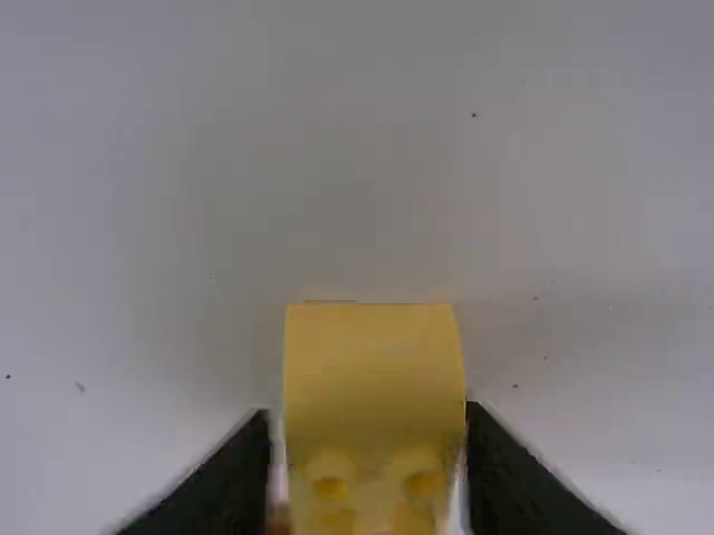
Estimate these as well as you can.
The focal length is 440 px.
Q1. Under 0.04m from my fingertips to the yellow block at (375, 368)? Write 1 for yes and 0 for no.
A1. 1

